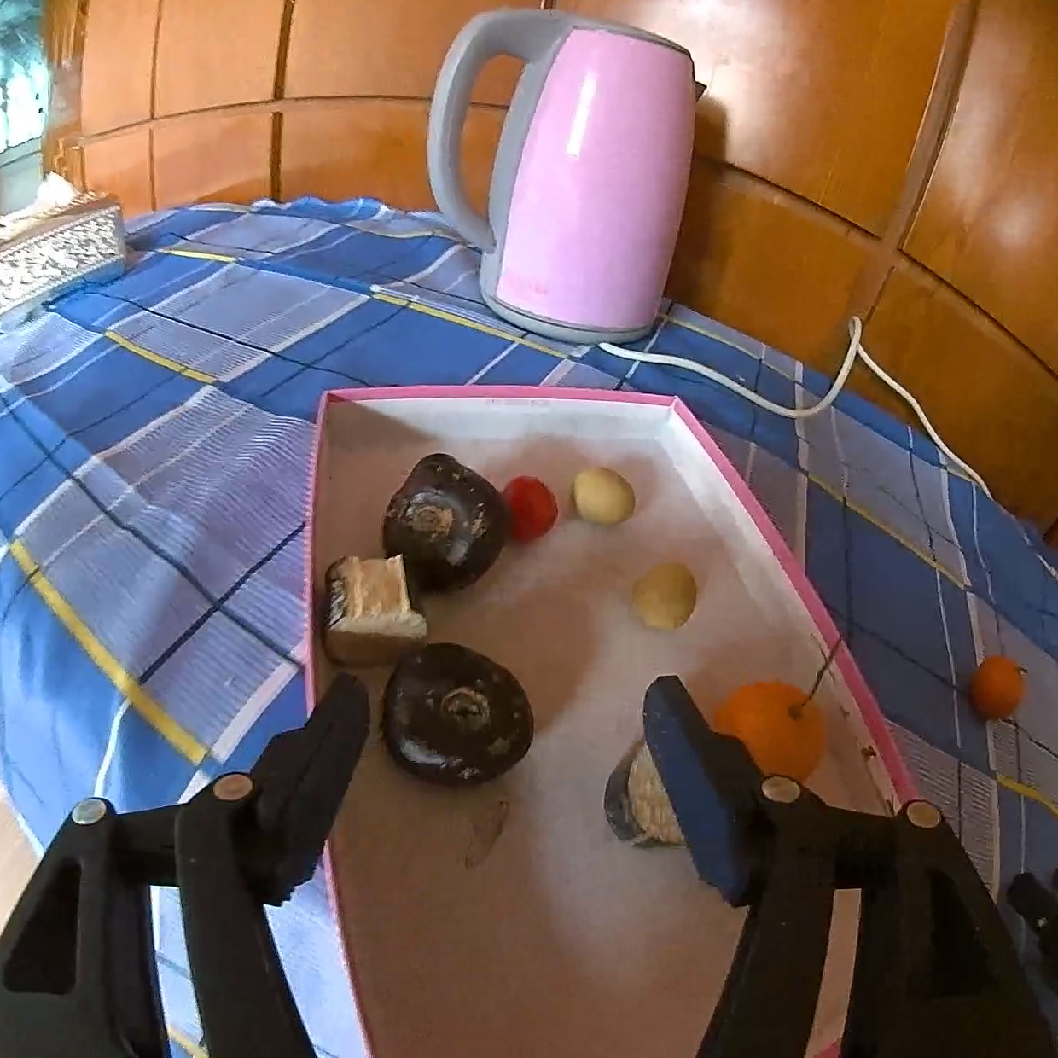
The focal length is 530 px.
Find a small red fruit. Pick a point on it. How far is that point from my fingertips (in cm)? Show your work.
Where the fingertips would meet: at (503, 679), depth ≈ 13.1 cm
Small red fruit: at (531, 508), depth ≈ 20.8 cm
Ahead = object depth − fingertip depth = 20.8 − 13.1 = 7.7 cm
Right of the fingertips ≈ 1.1 cm
Down from the fingertips ≈ -4.9 cm
Distance = √(ahead² + right² + down²) = √(7.7² + 1.1² + (-4.9)²) = 9.2 cm
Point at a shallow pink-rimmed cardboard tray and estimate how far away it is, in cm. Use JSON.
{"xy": [757, 516], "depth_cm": 21.8}
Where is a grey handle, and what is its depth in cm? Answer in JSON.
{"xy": [446, 134], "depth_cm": 25.7}
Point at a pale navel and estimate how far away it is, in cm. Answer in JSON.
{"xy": [458, 722], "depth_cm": 14.0}
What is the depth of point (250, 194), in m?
0.598
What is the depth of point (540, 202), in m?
0.293
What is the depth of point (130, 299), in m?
0.354
